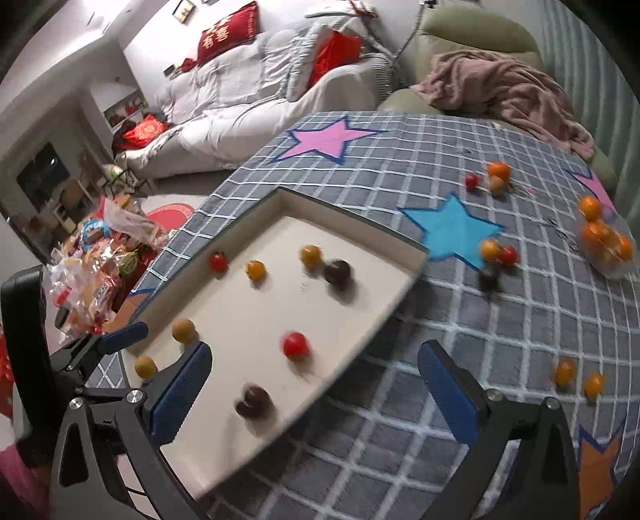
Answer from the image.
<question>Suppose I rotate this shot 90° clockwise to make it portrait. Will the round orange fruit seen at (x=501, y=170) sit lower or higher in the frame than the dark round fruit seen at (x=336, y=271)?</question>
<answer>Lower.</answer>
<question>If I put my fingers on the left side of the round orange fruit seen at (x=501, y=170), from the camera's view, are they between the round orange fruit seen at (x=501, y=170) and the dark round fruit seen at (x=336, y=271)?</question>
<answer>Yes.</answer>
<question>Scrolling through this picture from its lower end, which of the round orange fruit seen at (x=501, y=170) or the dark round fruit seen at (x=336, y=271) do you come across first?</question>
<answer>The dark round fruit.</answer>
